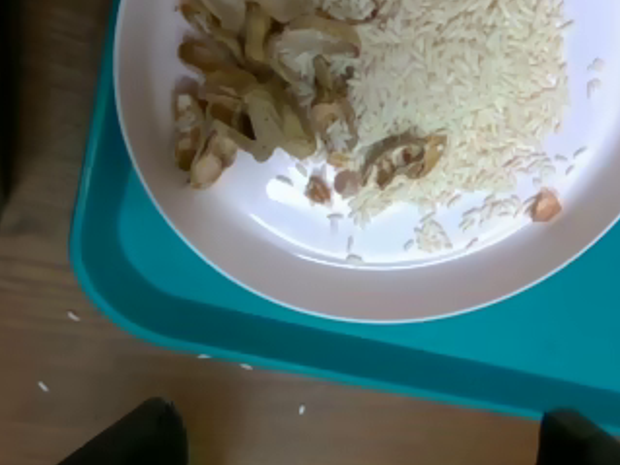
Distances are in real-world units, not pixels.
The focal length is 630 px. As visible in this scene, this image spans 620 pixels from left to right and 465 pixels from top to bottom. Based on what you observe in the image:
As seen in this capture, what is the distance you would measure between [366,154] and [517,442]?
0.684ft

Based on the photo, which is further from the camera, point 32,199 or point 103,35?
point 32,199

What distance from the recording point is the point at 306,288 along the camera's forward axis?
0.827 ft

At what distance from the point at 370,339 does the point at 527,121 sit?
123 mm

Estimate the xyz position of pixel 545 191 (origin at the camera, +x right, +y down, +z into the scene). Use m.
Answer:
(0.092, -0.016, 0.239)

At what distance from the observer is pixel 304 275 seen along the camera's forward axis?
9.95 inches

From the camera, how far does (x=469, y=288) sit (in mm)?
252

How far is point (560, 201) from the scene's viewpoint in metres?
0.24

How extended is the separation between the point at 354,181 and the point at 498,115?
0.185ft

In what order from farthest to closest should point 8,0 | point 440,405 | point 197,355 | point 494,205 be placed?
point 440,405
point 197,355
point 494,205
point 8,0

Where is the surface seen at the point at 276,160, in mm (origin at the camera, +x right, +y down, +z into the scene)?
(-11, -26, 228)

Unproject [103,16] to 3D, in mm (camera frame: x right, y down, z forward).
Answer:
(-65, -69, 205)

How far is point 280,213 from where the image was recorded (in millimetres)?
243

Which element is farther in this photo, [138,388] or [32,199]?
[138,388]

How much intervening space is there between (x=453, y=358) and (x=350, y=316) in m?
0.07

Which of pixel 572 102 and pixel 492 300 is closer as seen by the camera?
pixel 572 102

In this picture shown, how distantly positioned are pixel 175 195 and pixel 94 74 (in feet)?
0.16

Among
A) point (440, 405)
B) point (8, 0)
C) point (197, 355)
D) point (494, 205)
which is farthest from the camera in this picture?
point (440, 405)

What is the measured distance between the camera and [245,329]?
275 mm

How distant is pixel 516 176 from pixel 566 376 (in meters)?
0.13

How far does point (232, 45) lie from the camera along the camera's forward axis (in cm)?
19.5

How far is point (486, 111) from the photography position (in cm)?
21.3

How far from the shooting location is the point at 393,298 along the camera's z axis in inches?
10.08
